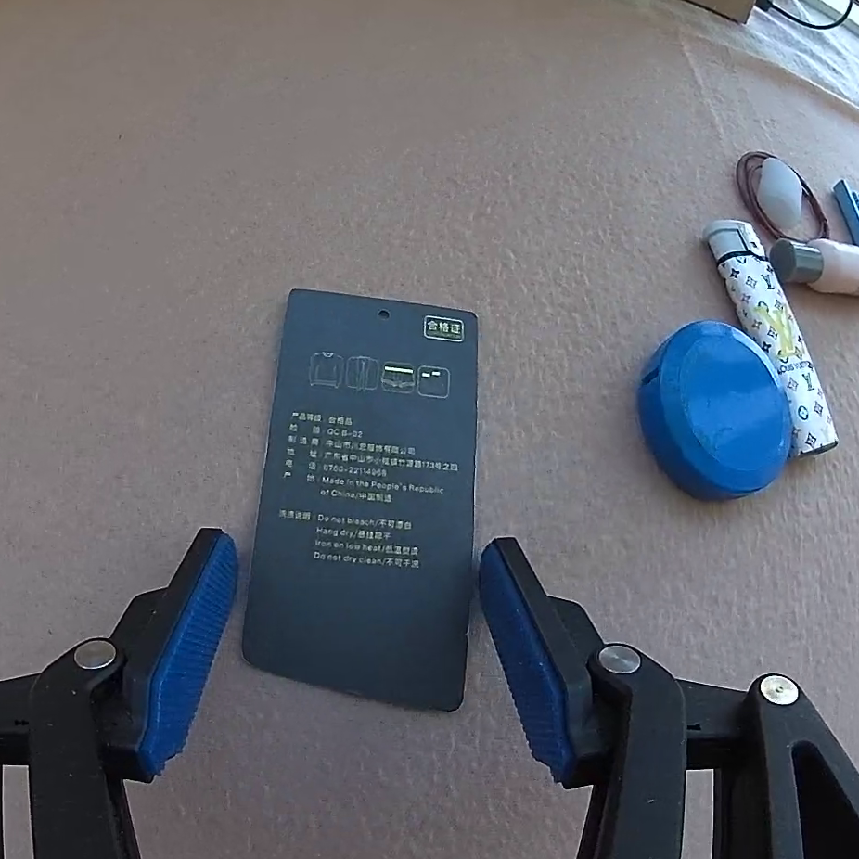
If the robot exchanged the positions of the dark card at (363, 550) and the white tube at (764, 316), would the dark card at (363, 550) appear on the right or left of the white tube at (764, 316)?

right

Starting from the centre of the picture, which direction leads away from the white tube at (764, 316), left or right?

left

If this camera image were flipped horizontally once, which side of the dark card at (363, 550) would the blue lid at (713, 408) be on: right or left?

left

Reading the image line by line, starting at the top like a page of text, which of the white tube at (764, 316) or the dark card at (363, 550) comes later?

the dark card

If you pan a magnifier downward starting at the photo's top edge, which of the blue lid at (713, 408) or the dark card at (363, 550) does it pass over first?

the blue lid

